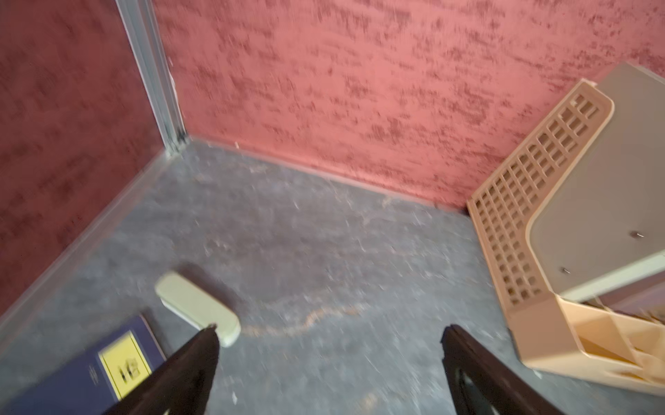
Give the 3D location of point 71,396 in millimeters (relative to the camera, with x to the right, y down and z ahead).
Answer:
(-245, 169, 220)

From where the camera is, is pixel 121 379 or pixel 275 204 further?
pixel 275 204

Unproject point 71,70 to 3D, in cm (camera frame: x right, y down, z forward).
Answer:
(-32.5, -16.0, 29.3)

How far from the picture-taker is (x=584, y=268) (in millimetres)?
309

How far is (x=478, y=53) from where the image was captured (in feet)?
1.146

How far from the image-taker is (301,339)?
0.304 m

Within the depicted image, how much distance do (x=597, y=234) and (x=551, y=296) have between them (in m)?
0.095

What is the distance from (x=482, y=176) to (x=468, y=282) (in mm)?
222

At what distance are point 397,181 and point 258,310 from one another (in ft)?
1.245

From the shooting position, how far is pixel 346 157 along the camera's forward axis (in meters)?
0.503

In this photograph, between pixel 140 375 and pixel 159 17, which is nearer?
pixel 140 375

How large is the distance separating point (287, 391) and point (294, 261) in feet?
0.505

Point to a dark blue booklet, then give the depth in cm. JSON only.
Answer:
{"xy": [107, 363], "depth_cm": 23.9}

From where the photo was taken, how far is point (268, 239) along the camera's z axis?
38.0 cm

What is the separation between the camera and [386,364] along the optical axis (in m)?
0.308

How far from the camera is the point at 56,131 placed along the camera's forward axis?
0.294 m

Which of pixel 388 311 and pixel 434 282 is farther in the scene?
pixel 434 282

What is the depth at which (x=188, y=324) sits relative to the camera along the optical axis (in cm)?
28.5
